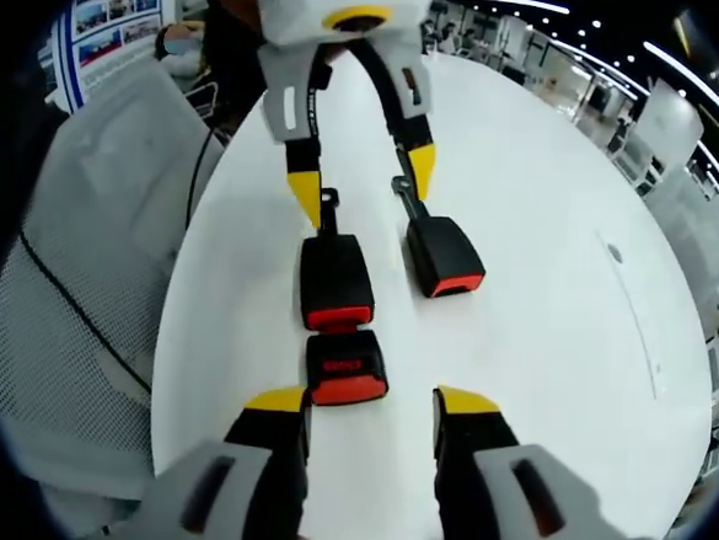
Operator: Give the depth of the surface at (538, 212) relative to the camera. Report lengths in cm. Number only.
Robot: 28.9
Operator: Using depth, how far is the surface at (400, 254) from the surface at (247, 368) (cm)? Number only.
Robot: 15.8
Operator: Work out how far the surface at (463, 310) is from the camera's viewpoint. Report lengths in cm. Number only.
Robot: 20.3
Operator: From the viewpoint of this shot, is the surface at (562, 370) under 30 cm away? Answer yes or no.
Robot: Yes
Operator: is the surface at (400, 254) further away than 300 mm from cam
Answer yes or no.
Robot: No
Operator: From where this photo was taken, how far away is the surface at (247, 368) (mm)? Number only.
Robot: 166
